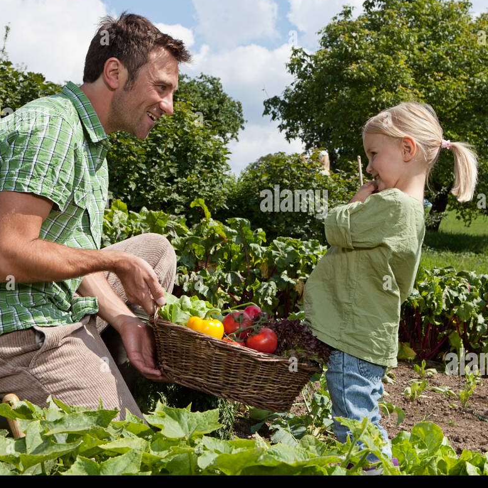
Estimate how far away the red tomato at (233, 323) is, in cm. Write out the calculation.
Endpoints: (232, 311), (232, 333)
Physical size: about 9.8 cm
Size in the image = 333 - 311 = 22 px
Focal length: about 640 px
Depth = focal length * physical size / size in the image = 640 * 9.8 / 22 = 285.1 cm
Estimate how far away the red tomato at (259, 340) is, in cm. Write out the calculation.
Endpoints: (245, 341), (277, 341)
Physical size: about 13.2 cm
Size in the image = 277 - 245 = 32 px
Depth = focal length * physical size / size in the image = 640 * 13.2 / 32 = 264.0 cm
